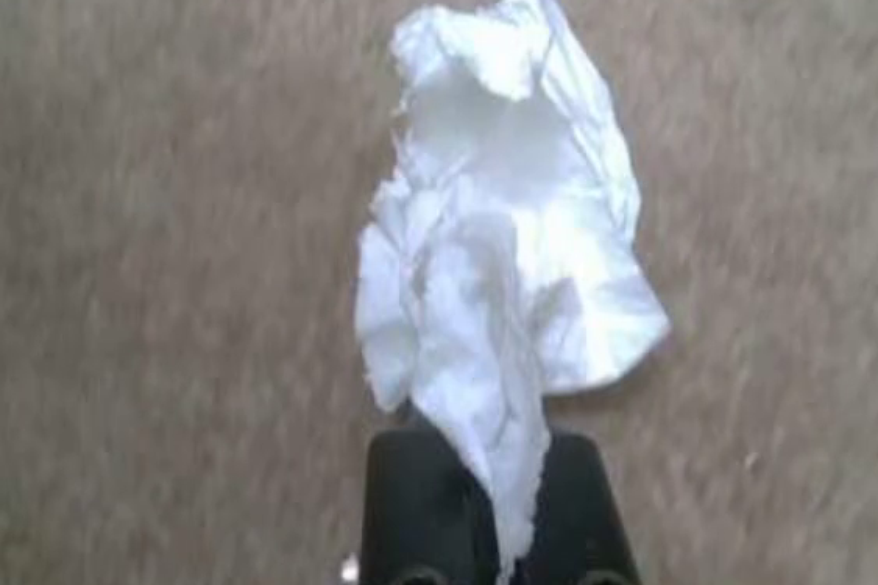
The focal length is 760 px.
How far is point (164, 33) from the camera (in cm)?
16.4
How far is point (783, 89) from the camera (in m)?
0.167
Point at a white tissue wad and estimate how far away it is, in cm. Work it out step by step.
Location: (506, 294)
Opposite edges: (356, 315), (631, 254)
Apparent span = √((631 - 356)² + (315 - 254)²) = 282 px
Real span ≈ 5.0 cm
Distance = focal length × real span / apparent span = 760 × 5.0 / 282 = 13.5 cm
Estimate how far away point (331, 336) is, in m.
0.140
